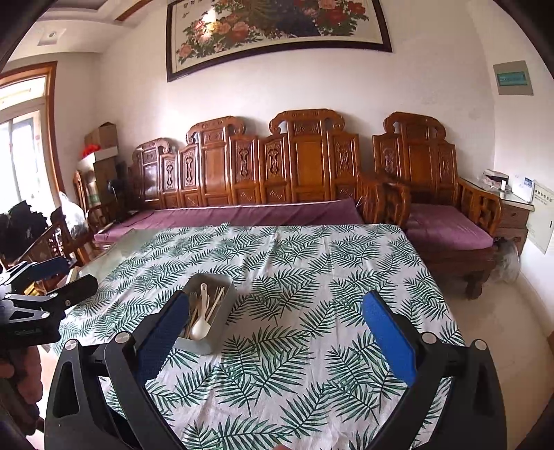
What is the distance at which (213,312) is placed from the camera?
0.47m

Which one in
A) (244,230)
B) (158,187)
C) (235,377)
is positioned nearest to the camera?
(235,377)

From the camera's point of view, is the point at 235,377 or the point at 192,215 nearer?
the point at 235,377

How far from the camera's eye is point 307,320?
43.4 cm

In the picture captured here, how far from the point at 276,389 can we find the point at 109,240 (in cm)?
162.5

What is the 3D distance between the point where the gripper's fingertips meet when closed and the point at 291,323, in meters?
0.34

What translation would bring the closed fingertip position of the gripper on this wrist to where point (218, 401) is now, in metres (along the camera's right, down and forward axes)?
(-0.099, 0.251, 0.143)

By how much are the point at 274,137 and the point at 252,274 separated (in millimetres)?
1117

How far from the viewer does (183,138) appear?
1555 millimetres

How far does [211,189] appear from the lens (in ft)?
5.17

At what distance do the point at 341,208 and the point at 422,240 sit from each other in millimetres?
546

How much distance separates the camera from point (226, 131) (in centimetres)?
142.9

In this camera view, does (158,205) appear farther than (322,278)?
Yes

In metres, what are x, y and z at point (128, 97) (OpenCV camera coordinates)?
(-1.484, -1.377, 1.436)

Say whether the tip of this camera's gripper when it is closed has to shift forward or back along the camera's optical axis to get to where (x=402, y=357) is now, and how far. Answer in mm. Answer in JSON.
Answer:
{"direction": "back", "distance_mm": 63}

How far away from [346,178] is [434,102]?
97.6 centimetres

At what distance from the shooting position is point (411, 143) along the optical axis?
1.17m

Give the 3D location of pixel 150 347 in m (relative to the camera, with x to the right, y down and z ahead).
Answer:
(-0.053, 0.049, 0.070)

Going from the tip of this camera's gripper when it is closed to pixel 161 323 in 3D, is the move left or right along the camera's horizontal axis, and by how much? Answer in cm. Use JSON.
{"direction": "left", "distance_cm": 5.4}

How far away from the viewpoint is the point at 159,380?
298mm

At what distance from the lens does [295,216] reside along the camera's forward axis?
1.22m

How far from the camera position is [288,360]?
0.35 m

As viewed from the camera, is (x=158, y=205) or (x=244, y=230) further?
(x=158, y=205)

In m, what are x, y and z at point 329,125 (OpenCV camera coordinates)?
(0.361, -0.731, 1.285)

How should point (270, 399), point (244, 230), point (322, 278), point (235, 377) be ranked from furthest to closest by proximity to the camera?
point (244, 230)
point (322, 278)
point (235, 377)
point (270, 399)

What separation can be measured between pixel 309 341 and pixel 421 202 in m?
1.35

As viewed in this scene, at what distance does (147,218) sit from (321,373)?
1.70m
